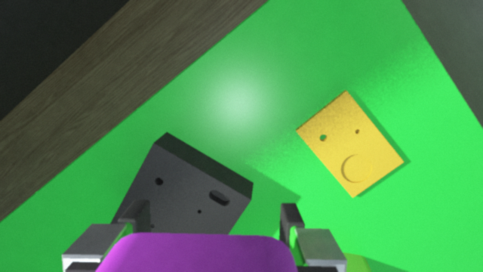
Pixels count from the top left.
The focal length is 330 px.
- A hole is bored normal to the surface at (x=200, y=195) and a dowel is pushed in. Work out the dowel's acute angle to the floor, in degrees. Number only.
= 90
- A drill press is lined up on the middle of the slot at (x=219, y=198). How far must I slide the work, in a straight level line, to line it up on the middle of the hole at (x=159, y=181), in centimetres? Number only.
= 9
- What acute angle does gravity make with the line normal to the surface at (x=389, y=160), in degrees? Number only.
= 0
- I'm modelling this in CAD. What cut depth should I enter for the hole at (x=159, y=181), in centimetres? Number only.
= 2
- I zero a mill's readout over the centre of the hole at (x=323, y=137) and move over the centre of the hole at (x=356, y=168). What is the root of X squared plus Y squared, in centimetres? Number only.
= 7
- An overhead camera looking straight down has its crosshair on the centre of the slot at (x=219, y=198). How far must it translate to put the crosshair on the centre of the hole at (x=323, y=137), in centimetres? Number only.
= 16
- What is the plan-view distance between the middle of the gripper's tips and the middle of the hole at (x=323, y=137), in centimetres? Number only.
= 11
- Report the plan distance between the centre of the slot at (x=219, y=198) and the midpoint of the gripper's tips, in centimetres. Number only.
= 12
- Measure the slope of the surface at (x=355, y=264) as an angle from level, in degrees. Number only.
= 90
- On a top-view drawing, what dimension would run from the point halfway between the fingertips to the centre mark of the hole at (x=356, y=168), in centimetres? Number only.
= 17
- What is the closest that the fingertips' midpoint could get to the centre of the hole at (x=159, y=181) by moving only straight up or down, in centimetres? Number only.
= 15
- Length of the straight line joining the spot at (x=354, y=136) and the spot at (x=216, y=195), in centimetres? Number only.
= 21
